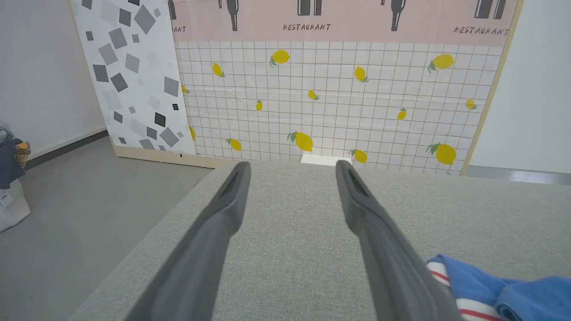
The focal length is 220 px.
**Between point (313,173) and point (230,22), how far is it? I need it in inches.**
28.9 inches.

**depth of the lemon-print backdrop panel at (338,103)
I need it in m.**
0.893 metres.

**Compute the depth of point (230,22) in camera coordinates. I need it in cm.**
84.2 centimetres.

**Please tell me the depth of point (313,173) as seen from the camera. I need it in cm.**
44.1 centimetres.

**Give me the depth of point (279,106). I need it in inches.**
37.4 inches.

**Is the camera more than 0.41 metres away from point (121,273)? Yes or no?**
No.

